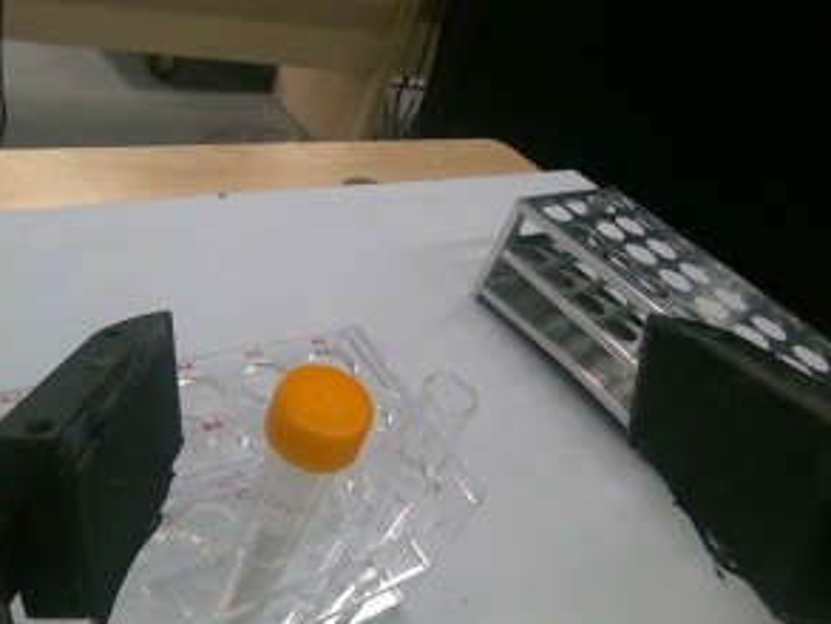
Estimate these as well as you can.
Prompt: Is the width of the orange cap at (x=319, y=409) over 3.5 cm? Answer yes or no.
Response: No.

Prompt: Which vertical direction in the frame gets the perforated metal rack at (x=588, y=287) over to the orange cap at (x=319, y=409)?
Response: down

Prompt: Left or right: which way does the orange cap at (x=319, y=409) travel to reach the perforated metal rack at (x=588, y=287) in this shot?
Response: right

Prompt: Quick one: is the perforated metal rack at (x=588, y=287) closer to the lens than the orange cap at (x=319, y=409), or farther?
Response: farther

